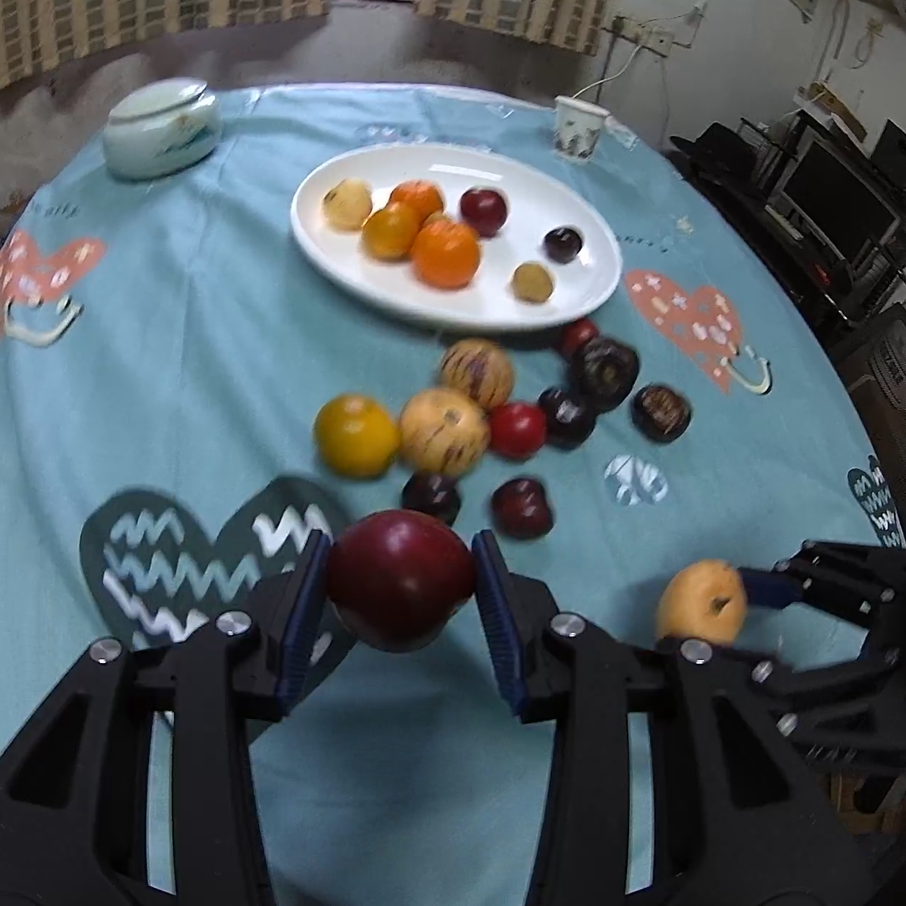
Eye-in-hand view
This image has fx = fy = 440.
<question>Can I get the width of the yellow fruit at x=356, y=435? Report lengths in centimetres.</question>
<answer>3.9 centimetres</answer>
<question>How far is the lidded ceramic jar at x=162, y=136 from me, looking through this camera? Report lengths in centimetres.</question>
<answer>31.0 centimetres</answer>
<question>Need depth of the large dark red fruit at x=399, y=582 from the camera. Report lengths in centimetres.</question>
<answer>10.0 centimetres</answer>
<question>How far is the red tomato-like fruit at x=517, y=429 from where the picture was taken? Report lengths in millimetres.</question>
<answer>218 millimetres</answer>
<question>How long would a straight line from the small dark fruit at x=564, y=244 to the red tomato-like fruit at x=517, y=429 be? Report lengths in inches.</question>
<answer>7.0 inches</answer>
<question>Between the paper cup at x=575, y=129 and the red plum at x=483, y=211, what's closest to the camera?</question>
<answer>the red plum</answer>
